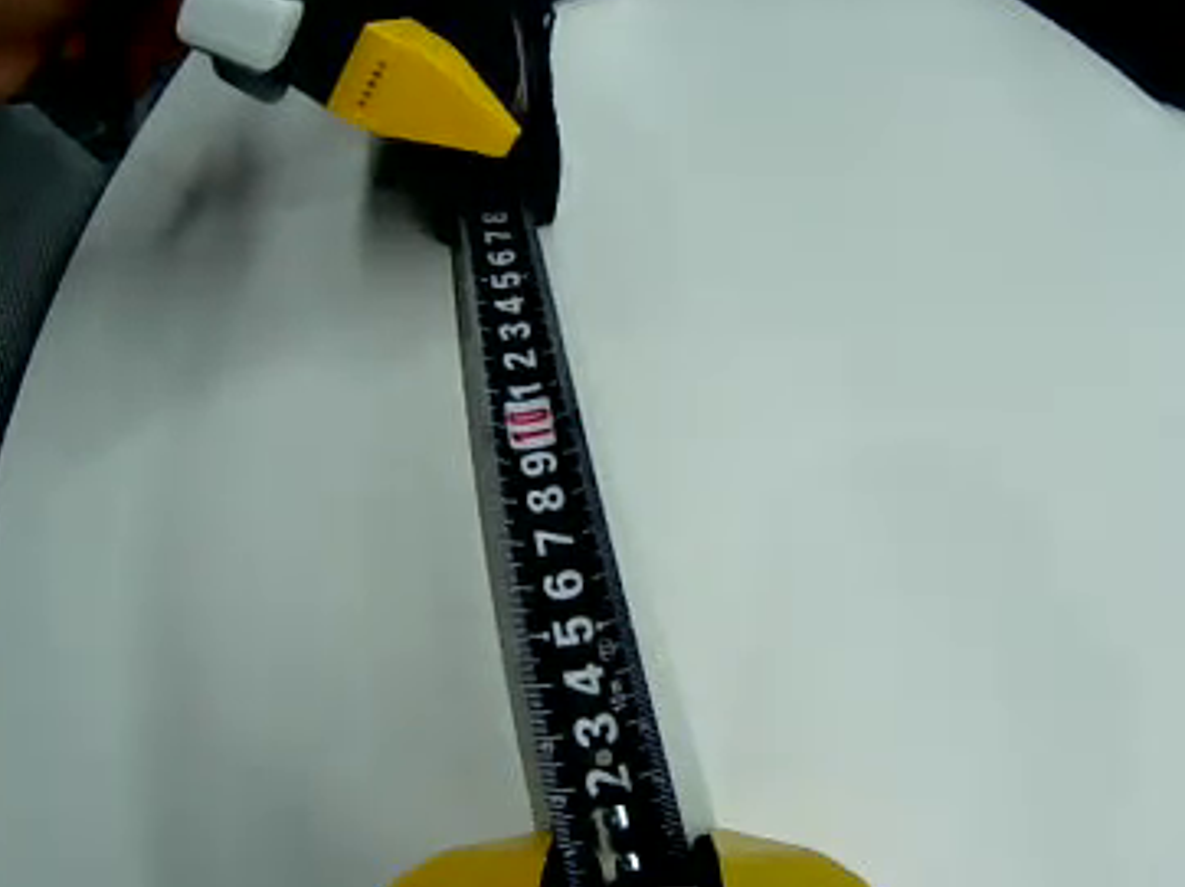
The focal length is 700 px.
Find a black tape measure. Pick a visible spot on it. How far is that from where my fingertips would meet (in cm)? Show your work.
Where the fingertips would meet: at (627, 826), depth ≈ 12.5 cm
Black tape measure: at (577, 685), depth ≈ 12.9 cm
Ahead = object depth - fingertip depth = 12.9 - 12.5 = 0.4 cm
Right of the fingertips ≈ -1.0 cm
Down from the fingertips ≈ -2.8 cm
Straight-line distance = √(ahead² + right² + down²) = √(0.4² + (-1.0)² + (-2.8)²) = 3.0 cm
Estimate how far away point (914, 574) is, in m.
0.149
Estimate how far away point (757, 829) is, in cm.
12.5
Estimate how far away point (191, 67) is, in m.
0.317
